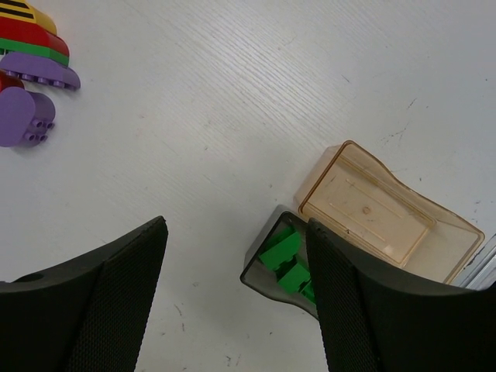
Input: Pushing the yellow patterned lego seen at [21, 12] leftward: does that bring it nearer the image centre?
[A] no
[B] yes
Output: [A] no
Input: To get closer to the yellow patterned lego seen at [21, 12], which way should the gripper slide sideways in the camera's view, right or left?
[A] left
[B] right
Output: [A] left
